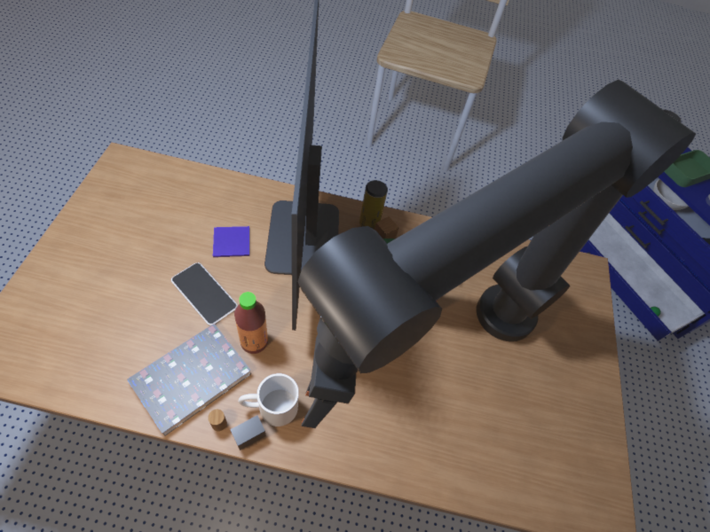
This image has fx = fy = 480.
the bottle at (251, 324) ↔ the book at (189, 379) distance	17.7 centimetres.
lens-to-can at (373, 203) distance	113.6 centimetres.
spatial distance the monitor at (282, 208) to the surface at (255, 88)	147.2 centimetres.
